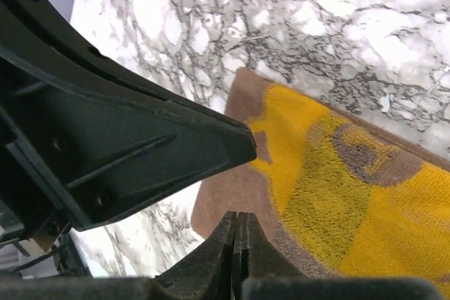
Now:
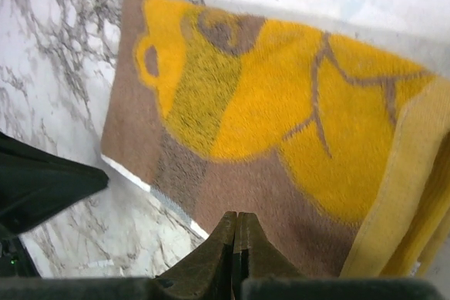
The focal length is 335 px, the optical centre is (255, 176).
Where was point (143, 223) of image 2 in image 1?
out of view
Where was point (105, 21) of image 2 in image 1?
[261, 63]
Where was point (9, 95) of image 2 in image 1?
hidden
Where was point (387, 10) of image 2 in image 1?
out of view
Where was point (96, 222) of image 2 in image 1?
hidden
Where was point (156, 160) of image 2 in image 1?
hidden
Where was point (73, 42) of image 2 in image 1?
[198, 71]
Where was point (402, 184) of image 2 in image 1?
out of view
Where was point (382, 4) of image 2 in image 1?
out of view
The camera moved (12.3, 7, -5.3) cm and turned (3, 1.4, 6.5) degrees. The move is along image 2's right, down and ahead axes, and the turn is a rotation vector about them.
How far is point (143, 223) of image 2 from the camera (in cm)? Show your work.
Match in image 1: out of view, so can't triangulate
Depth ≈ 28.2 cm
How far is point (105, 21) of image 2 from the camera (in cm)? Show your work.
Match in image 1: (261, 63)
Lens distortion: small
With the camera's turn undone = (261, 63) rotated by (-3, -1.4, -6.5) degrees = (241, 83)
Parallax in x = 241 - 105 = 136 px
Pixels from centre = 241 - 255 = -14 px
Depth = (focal length · move right - pixels from centre · move ahead) / parallax = (335 · 12.3 - (-14) · (-5.3)) / 136 = (4120.5 - 74.2) / 136 = 4046.3 / 136 = 29.8 cm
